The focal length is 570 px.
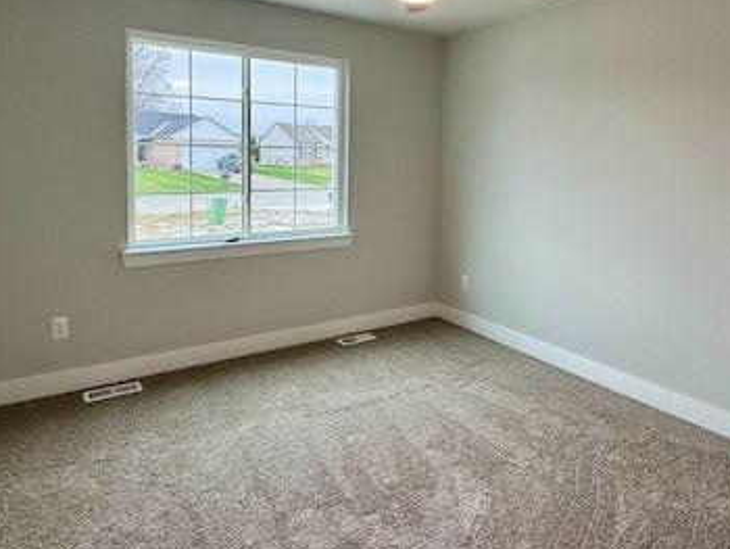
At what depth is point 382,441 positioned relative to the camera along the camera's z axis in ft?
9.92

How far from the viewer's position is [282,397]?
11.6ft

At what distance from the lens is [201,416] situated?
3337mm

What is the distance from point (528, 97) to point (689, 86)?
120 cm

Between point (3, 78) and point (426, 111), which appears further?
point (426, 111)

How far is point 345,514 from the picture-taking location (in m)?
2.46

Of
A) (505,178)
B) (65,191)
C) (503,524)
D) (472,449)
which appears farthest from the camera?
(505,178)

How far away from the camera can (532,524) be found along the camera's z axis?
2.35 meters

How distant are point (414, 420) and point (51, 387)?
212cm

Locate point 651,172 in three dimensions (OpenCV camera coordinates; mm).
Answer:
(1713, -610, 3140)

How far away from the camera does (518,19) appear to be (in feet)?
12.6

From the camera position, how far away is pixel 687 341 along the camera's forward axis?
310 cm

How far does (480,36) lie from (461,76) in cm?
36

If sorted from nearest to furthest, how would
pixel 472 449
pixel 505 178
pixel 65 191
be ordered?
pixel 472 449 → pixel 65 191 → pixel 505 178

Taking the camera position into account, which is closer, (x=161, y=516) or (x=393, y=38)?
(x=161, y=516)

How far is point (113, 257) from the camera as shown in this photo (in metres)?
3.68

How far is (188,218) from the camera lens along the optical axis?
3928 millimetres

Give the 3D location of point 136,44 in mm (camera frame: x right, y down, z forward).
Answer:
(-1405, -1453, 3537)

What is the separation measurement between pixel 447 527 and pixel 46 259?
8.72 feet

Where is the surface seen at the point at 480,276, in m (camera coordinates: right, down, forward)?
(0.96, -0.01, 4.54)

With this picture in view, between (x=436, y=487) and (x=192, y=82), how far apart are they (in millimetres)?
2867

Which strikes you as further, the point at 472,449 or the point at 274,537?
the point at 472,449

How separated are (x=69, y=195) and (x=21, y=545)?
189 centimetres
